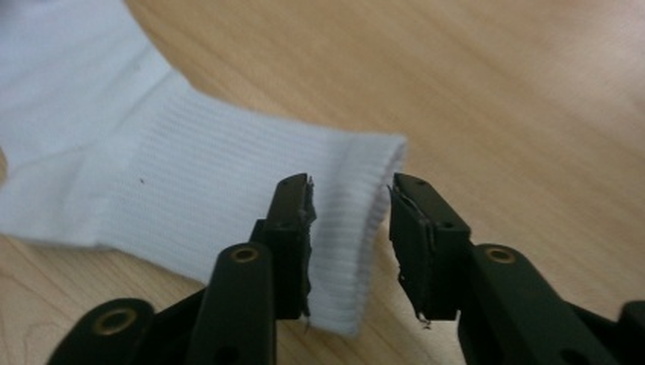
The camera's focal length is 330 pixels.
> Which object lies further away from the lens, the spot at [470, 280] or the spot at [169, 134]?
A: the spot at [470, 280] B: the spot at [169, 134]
B: the spot at [169, 134]
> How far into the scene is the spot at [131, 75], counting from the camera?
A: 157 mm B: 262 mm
A: 157 mm
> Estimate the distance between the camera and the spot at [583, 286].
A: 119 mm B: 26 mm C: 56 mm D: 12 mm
A: 119 mm
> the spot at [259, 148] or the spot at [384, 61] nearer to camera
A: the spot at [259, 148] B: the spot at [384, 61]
A: the spot at [259, 148]
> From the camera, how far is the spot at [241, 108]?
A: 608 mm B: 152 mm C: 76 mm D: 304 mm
B: 152 mm
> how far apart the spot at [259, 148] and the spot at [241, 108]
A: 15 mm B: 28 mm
B: 28 mm
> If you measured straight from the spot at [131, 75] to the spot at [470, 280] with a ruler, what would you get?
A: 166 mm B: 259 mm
A: 166 mm
